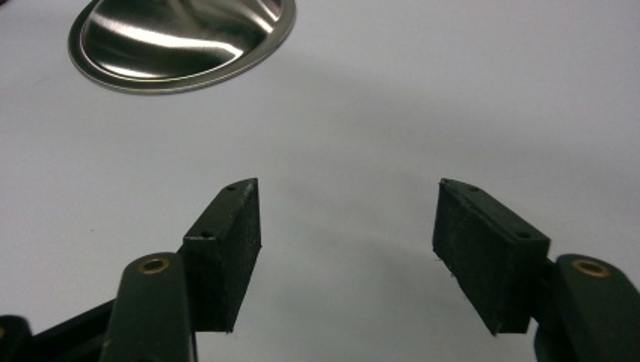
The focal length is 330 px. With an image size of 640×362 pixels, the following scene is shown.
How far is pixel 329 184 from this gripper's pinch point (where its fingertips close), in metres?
0.030

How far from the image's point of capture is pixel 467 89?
17.0 cm

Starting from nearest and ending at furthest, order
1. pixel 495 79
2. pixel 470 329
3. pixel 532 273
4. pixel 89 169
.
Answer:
pixel 532 273, pixel 470 329, pixel 89 169, pixel 495 79

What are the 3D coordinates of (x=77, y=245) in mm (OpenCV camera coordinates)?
(-97, 26, 131)

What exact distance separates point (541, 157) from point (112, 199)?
0.190 m

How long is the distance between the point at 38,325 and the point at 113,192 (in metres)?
0.055

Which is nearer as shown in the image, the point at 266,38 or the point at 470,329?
the point at 470,329

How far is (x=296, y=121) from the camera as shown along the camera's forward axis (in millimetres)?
163

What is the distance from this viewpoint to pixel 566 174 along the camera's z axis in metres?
0.140

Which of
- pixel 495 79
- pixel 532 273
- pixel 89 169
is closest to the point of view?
pixel 532 273

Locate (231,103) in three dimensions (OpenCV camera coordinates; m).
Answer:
(-0.046, -0.040, 0.171)

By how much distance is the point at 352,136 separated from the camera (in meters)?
0.156

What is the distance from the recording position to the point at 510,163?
0.473 feet

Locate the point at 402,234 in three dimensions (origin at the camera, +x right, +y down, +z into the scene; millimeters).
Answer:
(32, 21, 128)

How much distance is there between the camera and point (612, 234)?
4.93 inches

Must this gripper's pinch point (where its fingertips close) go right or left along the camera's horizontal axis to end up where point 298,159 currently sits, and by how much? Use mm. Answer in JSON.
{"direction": "left", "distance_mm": 19}

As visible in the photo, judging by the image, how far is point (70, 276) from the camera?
12.4 centimetres

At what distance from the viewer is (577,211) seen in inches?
5.15

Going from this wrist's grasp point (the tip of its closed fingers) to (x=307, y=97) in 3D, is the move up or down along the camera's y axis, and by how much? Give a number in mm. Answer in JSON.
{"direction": "up", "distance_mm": 50}

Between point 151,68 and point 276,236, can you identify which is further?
point 151,68

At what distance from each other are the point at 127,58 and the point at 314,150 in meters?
0.129

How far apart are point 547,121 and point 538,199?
0.047 metres

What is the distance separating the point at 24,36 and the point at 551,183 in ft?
1.024

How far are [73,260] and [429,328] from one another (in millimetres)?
136

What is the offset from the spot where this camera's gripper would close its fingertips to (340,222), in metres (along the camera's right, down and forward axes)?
(0.000, 0.010, 0.020)

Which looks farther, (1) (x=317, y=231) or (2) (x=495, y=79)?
(2) (x=495, y=79)

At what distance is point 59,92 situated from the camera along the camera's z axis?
0.181 metres
